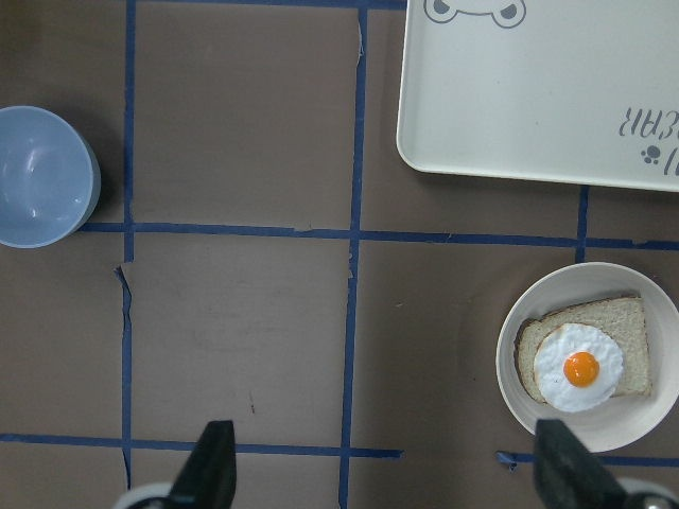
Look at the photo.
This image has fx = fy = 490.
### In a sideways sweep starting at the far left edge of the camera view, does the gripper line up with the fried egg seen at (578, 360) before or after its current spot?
After

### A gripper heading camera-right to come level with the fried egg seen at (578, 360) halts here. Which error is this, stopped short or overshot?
Stopped short

